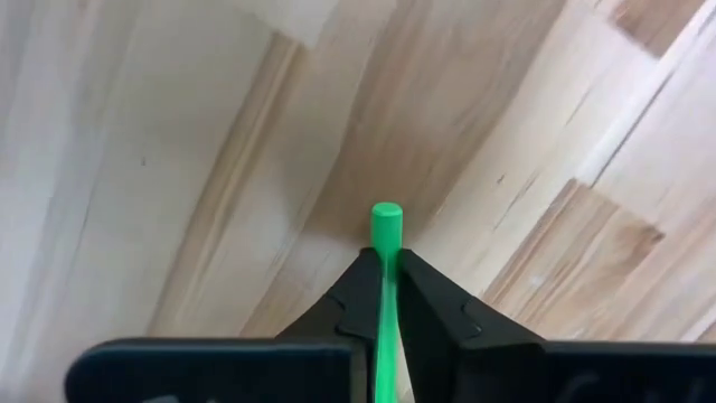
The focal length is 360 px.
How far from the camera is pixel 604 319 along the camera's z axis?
136 millimetres

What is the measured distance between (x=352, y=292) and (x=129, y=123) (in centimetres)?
8.1

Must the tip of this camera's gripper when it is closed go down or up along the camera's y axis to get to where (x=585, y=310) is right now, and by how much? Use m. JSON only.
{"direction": "down", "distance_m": 0.021}

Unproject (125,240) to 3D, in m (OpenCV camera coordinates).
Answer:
(-0.075, 0.011, 0.115)

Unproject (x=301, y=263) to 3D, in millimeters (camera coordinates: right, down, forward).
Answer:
(-20, 20, 121)

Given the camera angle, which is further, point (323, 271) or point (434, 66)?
point (323, 271)

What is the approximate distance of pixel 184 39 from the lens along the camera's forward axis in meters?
0.096

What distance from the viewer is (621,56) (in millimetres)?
104

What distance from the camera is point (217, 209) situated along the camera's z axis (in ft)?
0.371

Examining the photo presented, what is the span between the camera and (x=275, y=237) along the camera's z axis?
11.7 cm

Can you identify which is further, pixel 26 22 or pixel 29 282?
pixel 29 282

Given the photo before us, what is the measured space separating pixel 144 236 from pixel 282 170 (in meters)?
0.050

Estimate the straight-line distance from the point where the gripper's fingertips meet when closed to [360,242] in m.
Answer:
0.016

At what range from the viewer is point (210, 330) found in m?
0.128

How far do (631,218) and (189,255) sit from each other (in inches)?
5.85

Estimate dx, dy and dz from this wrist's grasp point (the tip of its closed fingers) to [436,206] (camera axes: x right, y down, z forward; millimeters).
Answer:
(14, -18, 7)

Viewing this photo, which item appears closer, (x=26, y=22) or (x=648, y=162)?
(x=26, y=22)

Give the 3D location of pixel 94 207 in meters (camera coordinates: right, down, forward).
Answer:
(-0.082, 0.001, 0.111)

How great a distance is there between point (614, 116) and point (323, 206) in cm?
9.4

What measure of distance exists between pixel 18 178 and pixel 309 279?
0.301ft

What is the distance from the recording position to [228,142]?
0.349 feet

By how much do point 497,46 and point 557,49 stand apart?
1.8 cm

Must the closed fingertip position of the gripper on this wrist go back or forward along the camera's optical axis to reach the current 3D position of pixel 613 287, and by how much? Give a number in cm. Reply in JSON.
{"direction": "forward", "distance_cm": 2.2}

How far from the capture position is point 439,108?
4.18 inches

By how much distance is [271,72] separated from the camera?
0.100m
